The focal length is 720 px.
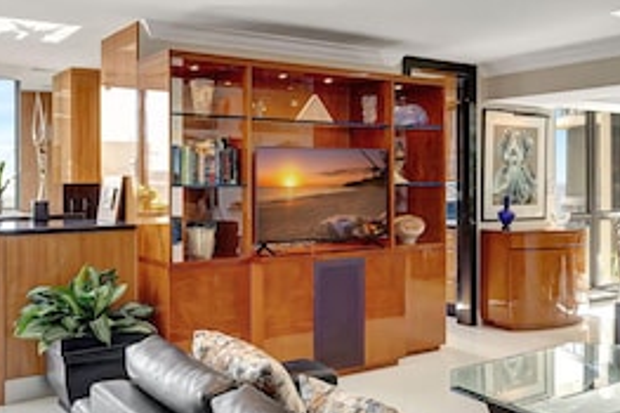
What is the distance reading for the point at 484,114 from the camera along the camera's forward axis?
6832 millimetres

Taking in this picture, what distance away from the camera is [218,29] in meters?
5.11

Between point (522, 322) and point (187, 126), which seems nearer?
point (187, 126)

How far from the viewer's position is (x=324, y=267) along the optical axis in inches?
201

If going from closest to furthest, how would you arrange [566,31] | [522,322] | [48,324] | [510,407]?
[510,407], [48,324], [566,31], [522,322]

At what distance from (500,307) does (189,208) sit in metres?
3.25

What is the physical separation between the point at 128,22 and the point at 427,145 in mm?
2500

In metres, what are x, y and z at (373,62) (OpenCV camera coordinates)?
(0.54, -1.22, 5.97)

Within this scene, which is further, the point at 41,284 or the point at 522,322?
the point at 522,322

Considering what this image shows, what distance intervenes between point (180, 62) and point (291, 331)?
195 centimetres

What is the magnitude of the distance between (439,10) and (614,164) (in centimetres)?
459

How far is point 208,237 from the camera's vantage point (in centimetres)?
483

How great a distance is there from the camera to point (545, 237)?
6569mm

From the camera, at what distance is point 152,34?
16.1 feet

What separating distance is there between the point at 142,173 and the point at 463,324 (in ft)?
11.5

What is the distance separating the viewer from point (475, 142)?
668cm

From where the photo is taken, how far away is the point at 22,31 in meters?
5.48

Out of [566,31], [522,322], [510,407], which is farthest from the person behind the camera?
[522,322]

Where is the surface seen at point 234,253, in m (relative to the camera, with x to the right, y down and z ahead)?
(-0.51, 0.30, 4.95)

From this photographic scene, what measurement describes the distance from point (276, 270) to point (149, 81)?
152 cm

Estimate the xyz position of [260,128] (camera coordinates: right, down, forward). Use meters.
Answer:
(-0.35, -0.57, 5.16)

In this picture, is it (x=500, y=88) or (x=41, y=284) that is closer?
(x=41, y=284)

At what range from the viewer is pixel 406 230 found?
18.6 ft
